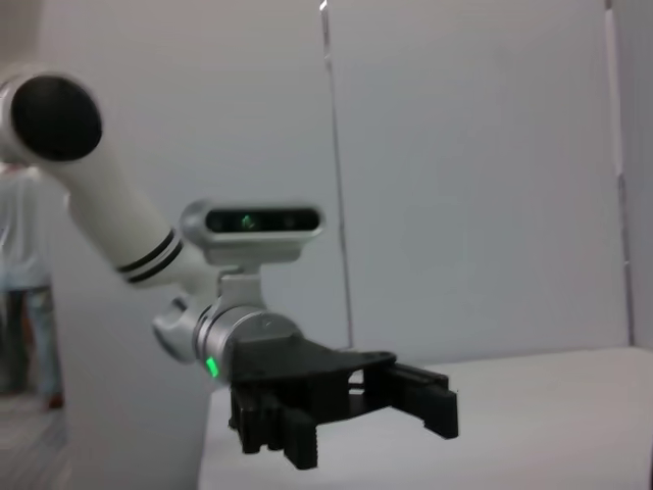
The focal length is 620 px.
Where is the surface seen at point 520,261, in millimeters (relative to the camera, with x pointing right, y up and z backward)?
(264, -21, -873)

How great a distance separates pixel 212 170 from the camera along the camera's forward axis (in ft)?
2.67

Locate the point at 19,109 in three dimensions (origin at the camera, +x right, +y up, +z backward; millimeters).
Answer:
(-194, 85, -387)

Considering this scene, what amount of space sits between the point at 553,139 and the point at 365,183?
0.889ft

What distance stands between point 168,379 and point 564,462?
51.4 centimetres

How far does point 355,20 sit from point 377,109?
0.12m

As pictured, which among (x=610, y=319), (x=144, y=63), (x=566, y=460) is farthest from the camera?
(x=610, y=319)

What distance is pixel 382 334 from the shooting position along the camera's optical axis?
33.61 inches

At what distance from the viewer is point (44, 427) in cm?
265.8

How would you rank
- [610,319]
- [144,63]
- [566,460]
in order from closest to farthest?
[566,460]
[144,63]
[610,319]

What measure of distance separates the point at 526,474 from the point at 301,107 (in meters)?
0.53

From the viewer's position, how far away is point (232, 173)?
2.686 ft

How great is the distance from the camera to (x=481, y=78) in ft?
2.80

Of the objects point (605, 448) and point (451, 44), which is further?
point (451, 44)

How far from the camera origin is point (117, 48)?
79.3 centimetres

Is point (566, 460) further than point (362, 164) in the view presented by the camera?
No

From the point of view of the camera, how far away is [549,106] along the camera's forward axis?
0.86 meters

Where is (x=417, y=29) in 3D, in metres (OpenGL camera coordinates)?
(0.114, 0.295, -0.841)

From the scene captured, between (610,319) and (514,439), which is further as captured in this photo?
(610,319)

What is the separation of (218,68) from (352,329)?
1.282 feet

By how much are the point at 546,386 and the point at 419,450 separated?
0.24 metres

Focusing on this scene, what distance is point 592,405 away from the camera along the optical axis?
65.0 centimetres

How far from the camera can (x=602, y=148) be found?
0.87 metres
